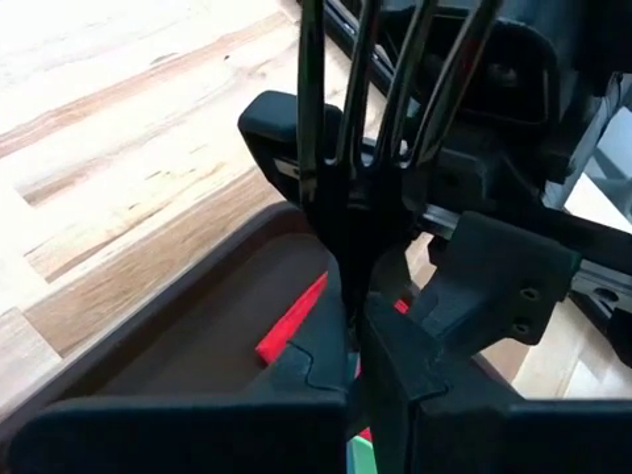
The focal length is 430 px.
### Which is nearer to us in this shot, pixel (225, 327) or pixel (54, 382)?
Closer: pixel (54, 382)

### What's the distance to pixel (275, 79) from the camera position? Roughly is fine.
Depth: 40 centimetres.

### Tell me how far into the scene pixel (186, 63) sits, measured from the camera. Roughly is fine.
The camera is 37 centimetres from pixel (186, 63).

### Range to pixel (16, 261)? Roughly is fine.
27 centimetres from the camera.

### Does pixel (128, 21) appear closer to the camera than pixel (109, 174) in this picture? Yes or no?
No

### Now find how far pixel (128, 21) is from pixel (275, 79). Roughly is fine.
Approximately 13 centimetres.

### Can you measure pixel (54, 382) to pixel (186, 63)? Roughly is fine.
Roughly 27 centimetres.

